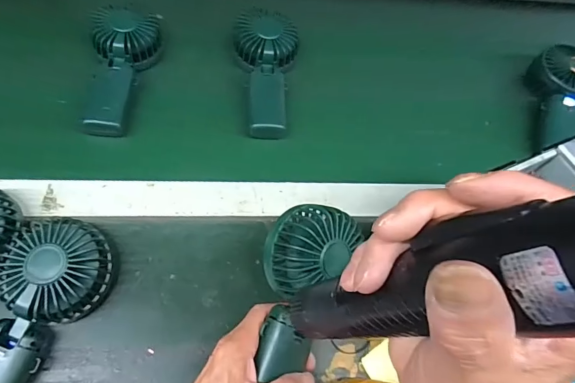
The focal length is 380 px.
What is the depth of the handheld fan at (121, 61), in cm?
45.2
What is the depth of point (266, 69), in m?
0.451
